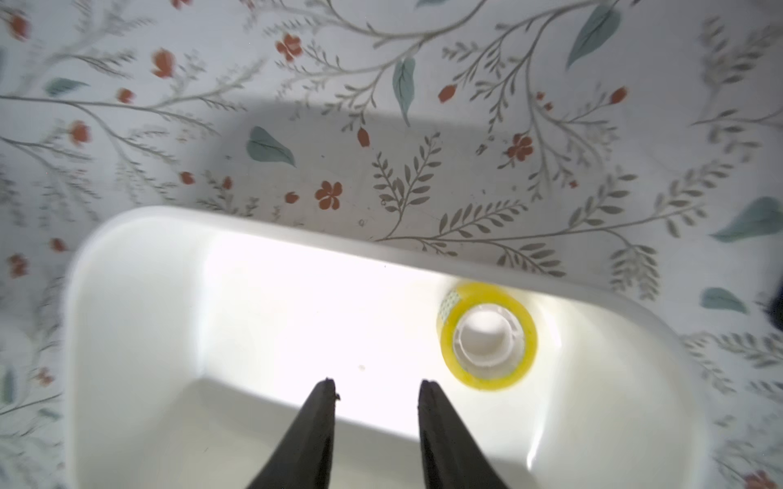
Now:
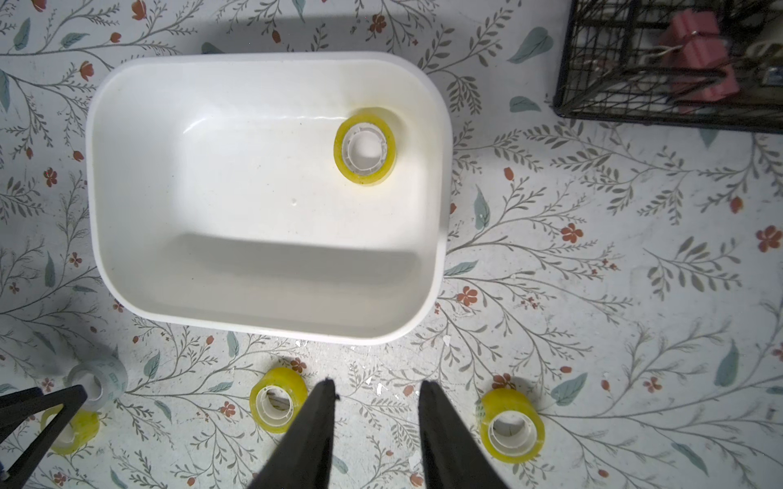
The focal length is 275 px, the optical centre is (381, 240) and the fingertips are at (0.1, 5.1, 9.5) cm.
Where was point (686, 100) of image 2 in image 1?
out of view
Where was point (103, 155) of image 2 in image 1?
[90, 317]
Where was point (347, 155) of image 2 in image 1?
[457, 337]
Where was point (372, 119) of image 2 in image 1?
[507, 303]
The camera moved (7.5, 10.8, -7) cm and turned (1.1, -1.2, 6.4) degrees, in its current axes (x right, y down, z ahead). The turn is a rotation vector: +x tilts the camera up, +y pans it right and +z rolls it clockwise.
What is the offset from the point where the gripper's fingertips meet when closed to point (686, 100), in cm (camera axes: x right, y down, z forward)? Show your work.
In image 1: out of view, so can't triangulate
Estimated depth ≈ 16.6 cm
Right of the camera ≈ 18.5 cm
Down from the camera ≈ -7.9 cm
From the fingertips = (right, down, depth) − fingertips = (18.5, -7.9, 16.6) − (0.1, 5.1, 9.5) = (18.4, -13.0, 7.1) cm
Would the fingertips close on that exact spot? no
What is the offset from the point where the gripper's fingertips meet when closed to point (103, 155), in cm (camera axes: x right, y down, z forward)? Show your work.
In image 1: (90, 317)
Lens distortion: small
Corrected for the turn = (90, 317) rotated by (-1.1, 1.2, -6.4) degrees = (111, 352)
Parallax in y = 352 − 155 = 197 px
Pixels from centre = 352 − 240 = 112 px
Depth = (focal length × move down − pixels from centre × move ahead) ÷ parallax = (275 × 10.8 − 112 × (-7)) ÷ 197 = (2970 − (-784)) ÷ 197 = 3754 ÷ 197 = 19.1 cm
Right of the camera ≈ -19.4 cm
Down from the camera ≈ -5.5 cm
From the fingertips = (right, down, depth) − fingertips = (-19.4, -5.5, 19.1) − (0.1, 5.1, 9.5) = (-19.5, -10.6, 9.6) cm
Would the fingertips close on that exact spot? no
